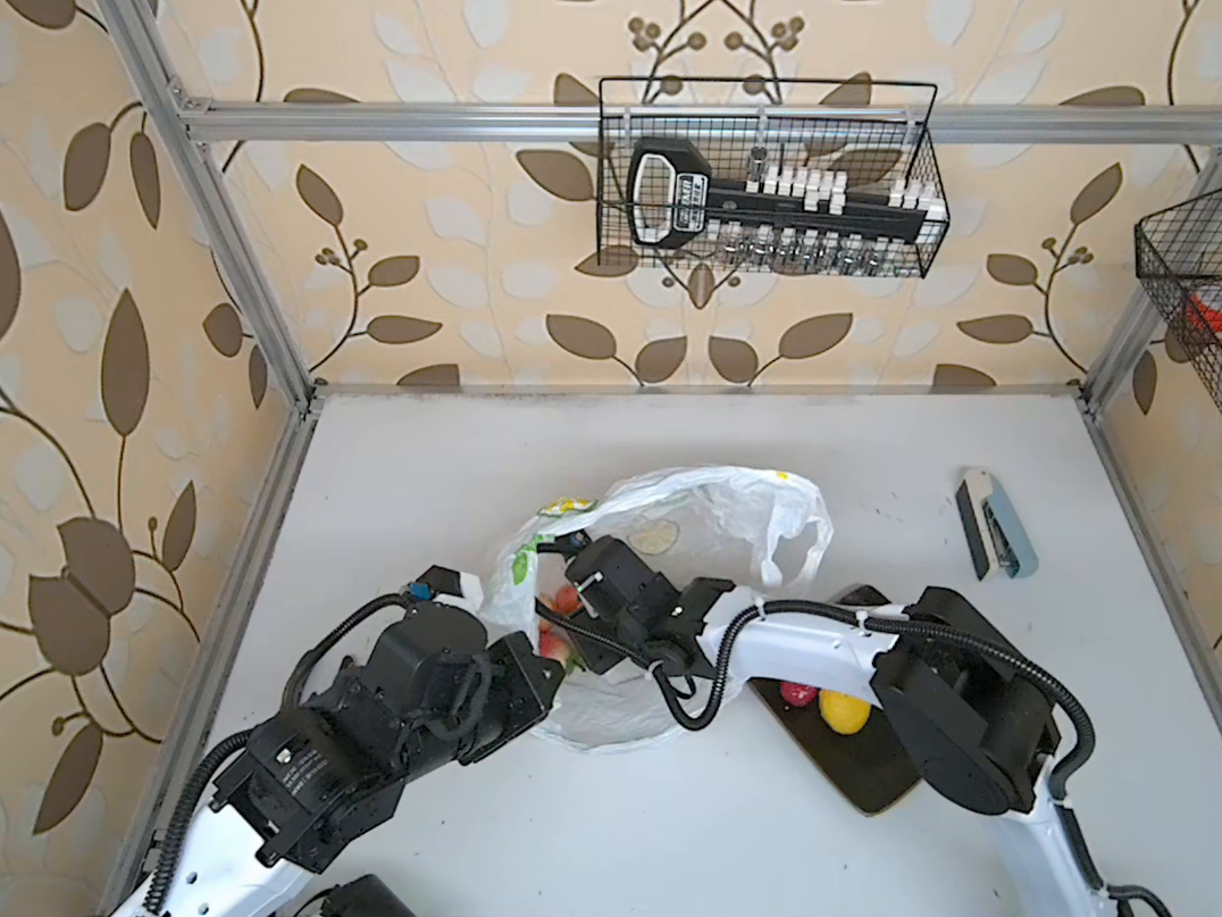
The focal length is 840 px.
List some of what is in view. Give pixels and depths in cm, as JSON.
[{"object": "grey blue stapler", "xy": [988, 522], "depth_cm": 104.3}]
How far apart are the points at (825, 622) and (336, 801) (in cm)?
34.4
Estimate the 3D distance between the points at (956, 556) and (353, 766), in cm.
79.9
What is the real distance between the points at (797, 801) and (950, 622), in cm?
38.7
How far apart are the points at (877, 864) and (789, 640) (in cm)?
35.2
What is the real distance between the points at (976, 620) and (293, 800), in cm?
44.3
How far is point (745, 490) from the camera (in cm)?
76.6
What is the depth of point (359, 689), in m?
0.53
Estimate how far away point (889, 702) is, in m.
0.52
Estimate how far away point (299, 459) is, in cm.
117.4
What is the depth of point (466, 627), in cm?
54.4
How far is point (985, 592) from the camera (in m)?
1.00
